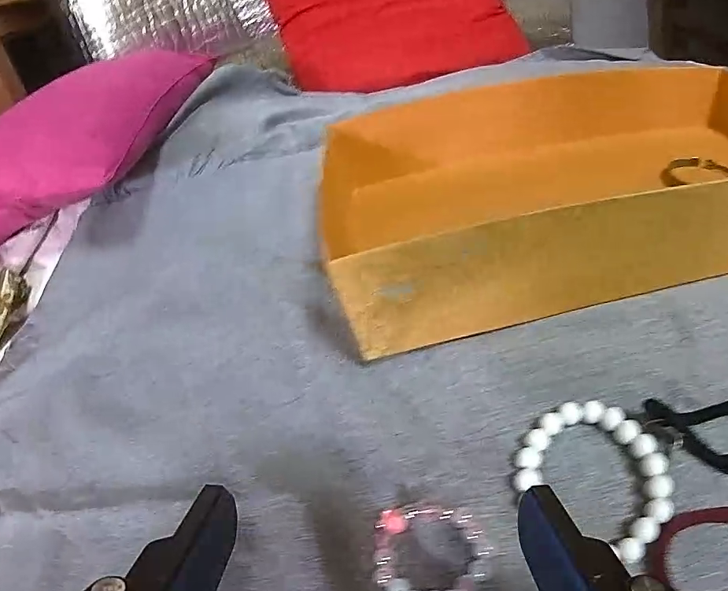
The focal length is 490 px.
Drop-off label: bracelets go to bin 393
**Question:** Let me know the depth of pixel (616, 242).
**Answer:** It's roughly 20.0 centimetres from the lens.

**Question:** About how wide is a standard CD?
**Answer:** About 12 cm

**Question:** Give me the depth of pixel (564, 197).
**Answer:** 30.5 centimetres, roughly.

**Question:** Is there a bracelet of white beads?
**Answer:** Yes, there is a white beaded bracelet at the lower right.

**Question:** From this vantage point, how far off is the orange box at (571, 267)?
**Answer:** Roughly 20.9 centimetres from the viewpoint.

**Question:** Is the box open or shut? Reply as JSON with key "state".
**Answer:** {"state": "open"}

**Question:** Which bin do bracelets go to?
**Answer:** Bracelets go to bin 393.

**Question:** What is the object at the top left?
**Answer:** A pink cushion

